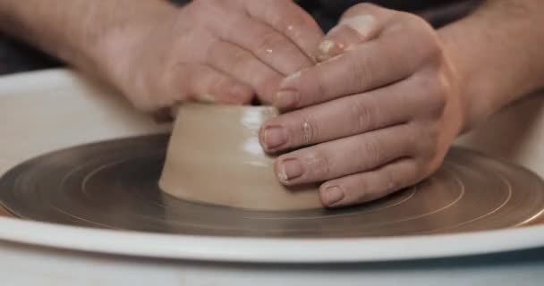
- estimated depth of the clay pot located at x=227, y=161: 58.4 cm.
- the spot at x=86, y=218 camera depth: 55.9 cm.
- the spot at x=102, y=194 z-depth: 60.4 cm.
- the spot at x=253, y=95 depth from viewpoint: 59.1 cm.
- measured depth of the spot at x=402, y=225: 55.1 cm.
- the clay pot located at x=227, y=161 distance from the spot at x=253, y=95: 3.6 cm.
